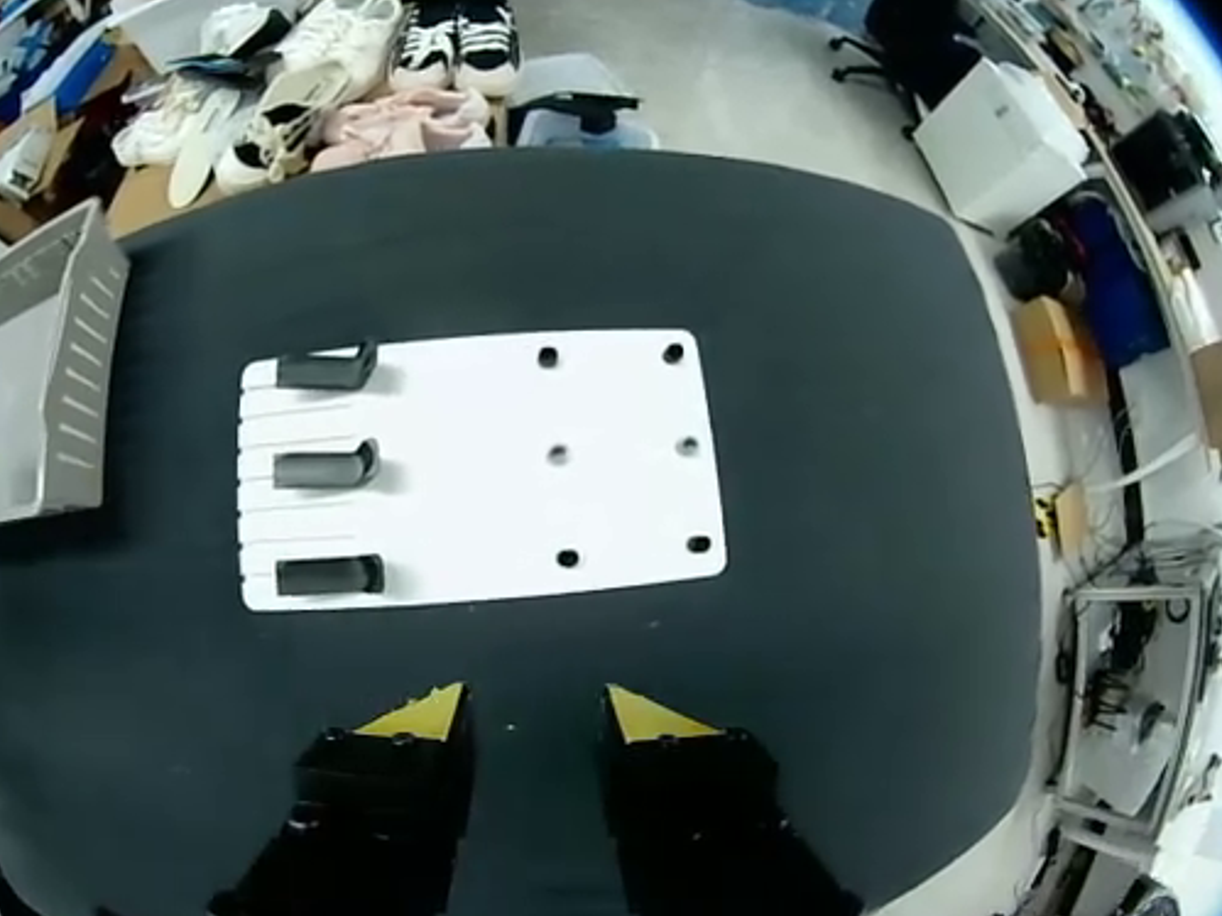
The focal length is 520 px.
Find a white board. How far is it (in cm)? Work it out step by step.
Position in the image: (517, 461)
Edge pixels: (466, 339), (486, 598)
Size in pixels = sqrt((486 - 466)^2 + (598 - 339)^2) = 260 px
Actual size ≈ 15.7 cm
Distance from the camera = focal length * actual size / size in pixels = 520 * 15.7 / 260 = 31.4 cm
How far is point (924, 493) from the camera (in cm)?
32.9
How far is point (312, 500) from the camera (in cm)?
29.0
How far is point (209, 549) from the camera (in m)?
0.29
